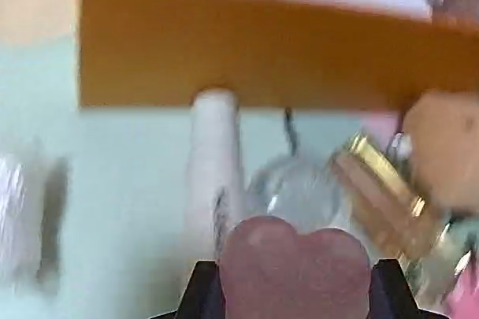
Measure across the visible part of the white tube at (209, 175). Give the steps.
Real span ≈ 2.0 cm
Endpoints: (186, 175), (243, 175)
Span in pixels = 243 − 186 = 57 px
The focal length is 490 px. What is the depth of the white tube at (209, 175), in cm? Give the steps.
Distance = focal length × real span ÷ span in pixels = 490 × 2.0 ÷ 57 = 17.2 cm
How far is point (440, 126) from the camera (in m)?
0.200
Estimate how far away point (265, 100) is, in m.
0.194
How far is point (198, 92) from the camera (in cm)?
18.0
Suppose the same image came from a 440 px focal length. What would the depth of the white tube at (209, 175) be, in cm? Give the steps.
Distance = focal length × real span ÷ span in pixels = 440 × 2.0 ÷ 57 = 15.4 cm
